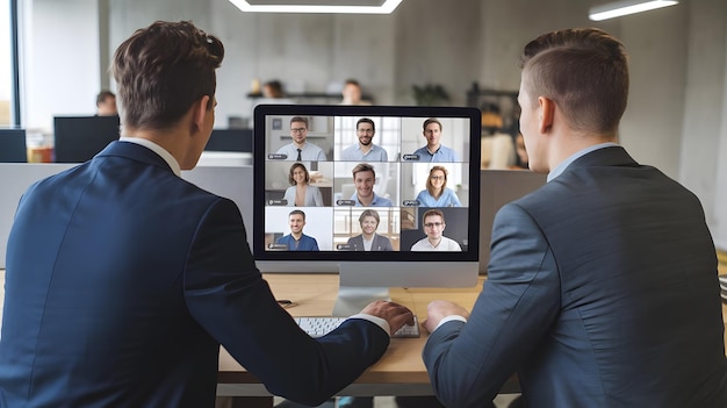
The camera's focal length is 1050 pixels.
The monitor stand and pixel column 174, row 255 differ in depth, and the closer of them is pixel column 174, row 255.
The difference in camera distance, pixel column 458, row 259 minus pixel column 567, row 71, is 0.51 m.
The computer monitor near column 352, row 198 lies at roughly 2.75 m from the camera.
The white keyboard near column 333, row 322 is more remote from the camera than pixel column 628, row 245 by 0.46 m.
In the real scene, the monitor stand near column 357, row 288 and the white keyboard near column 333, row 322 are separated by 0.29 m, point to point.
